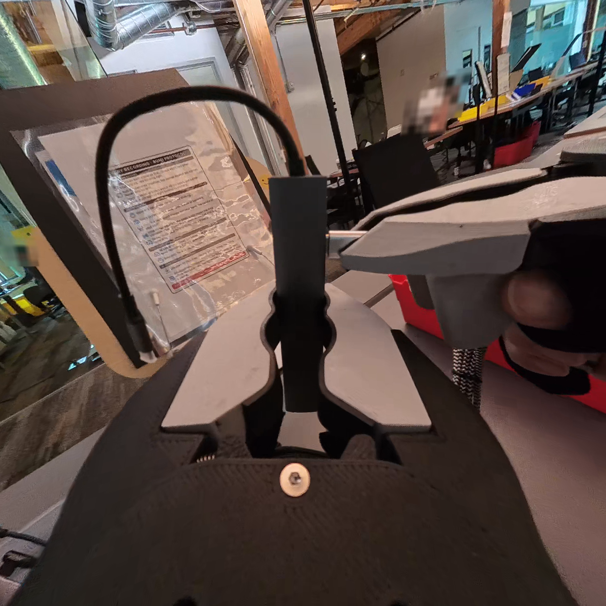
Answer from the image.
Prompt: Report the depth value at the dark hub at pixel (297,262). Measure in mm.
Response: 105 mm.

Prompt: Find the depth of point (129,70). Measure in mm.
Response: 2856 mm.

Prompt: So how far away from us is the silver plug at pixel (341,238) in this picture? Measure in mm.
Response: 101 mm.

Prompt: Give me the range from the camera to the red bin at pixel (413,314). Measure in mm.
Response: 429 mm.

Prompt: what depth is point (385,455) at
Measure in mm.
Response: 63 mm.

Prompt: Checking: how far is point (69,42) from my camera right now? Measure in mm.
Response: 2118 mm.

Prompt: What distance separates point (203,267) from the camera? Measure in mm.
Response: 376 mm.

